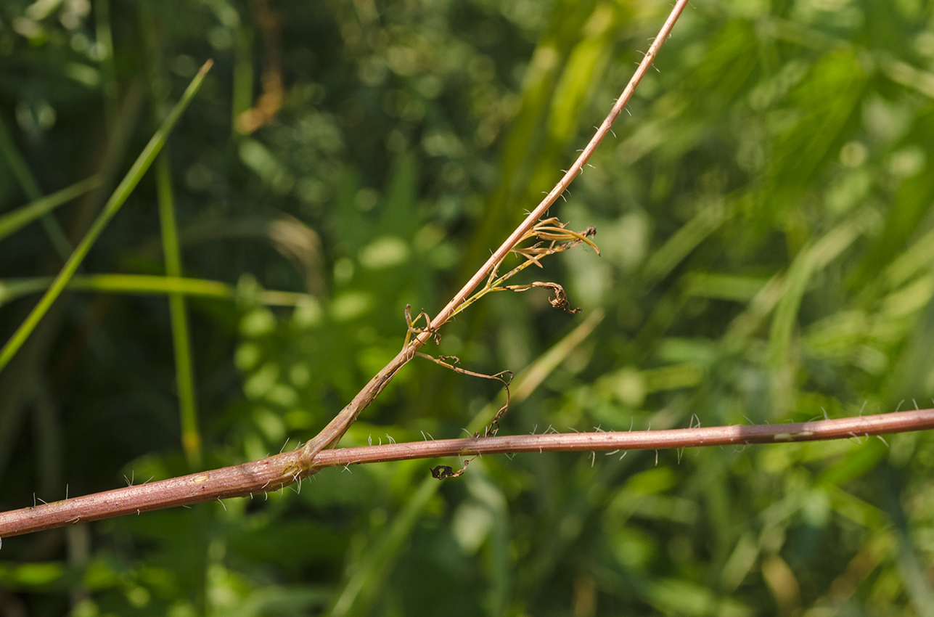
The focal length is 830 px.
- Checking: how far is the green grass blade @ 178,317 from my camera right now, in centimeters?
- ~17.2cm
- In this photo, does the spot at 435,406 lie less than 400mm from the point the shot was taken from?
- Yes
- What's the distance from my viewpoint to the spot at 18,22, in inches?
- ~7.0in
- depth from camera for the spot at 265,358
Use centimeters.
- ~20.6cm
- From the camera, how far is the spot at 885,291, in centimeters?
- ~24.0cm
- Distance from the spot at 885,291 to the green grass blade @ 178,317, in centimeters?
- ~19.3cm
